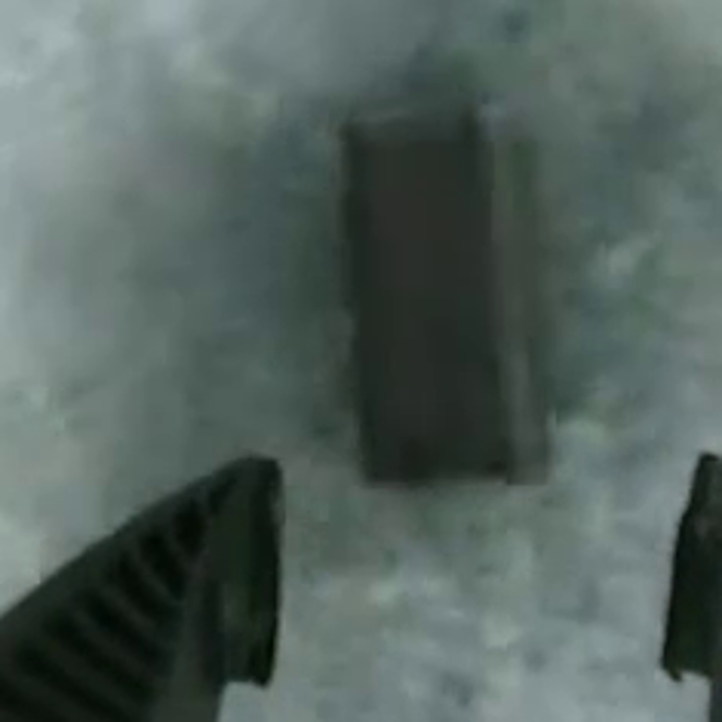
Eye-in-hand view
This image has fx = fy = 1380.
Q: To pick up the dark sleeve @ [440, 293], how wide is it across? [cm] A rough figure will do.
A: 2 cm
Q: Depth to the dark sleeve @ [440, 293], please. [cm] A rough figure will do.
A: Roughly 13 cm.
